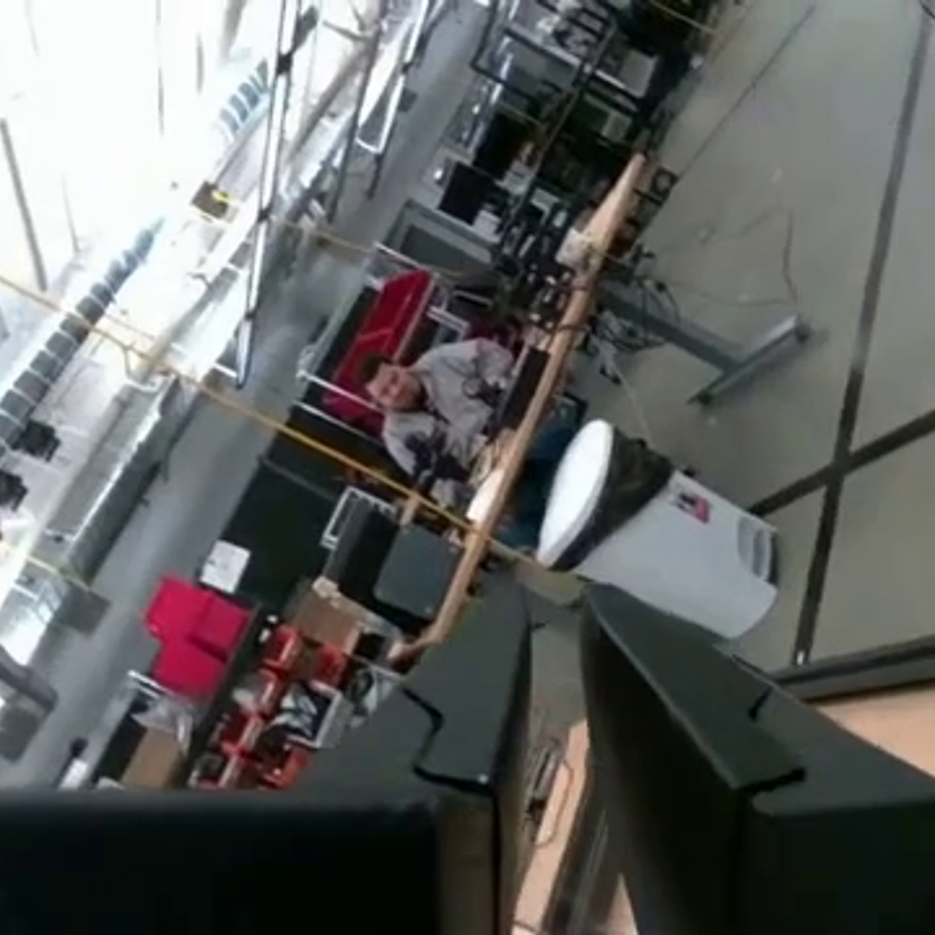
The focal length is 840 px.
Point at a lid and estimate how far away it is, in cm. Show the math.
Location: (580, 479)
Edges: (546, 564), (603, 422)
Apparent span = sqrt((603 - 546)**2 + (564 - 422)**2) = 153 px
Actual span ~ 42.0 cm
Distance from the camera = focal length * actual span / apparent span = 840 * 42.0 / 153 = 230.6 cm
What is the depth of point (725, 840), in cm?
6.0
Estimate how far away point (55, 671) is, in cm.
440.3
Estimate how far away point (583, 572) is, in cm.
225.8
